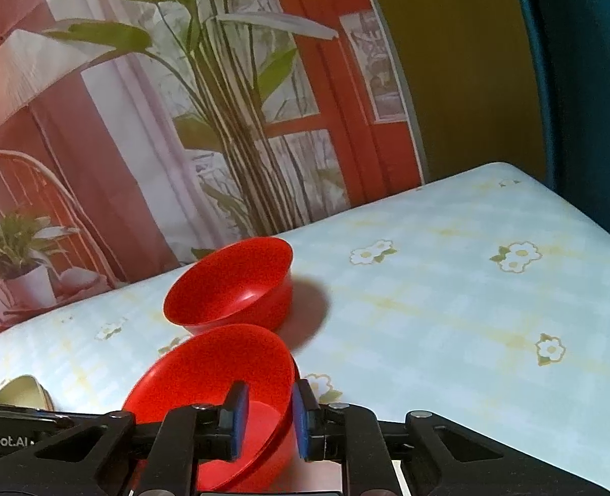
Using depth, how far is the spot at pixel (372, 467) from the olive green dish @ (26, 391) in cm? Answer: 37.1 cm
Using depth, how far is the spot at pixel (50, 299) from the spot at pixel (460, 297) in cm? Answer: 71.2 cm
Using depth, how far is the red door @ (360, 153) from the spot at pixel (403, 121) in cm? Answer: 7.3 cm
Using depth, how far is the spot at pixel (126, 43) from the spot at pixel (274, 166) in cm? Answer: 26.8 cm
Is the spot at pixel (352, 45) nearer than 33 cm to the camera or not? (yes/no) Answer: no
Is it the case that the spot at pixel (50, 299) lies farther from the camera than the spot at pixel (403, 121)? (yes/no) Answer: yes
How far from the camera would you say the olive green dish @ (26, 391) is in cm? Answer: 27.8 cm
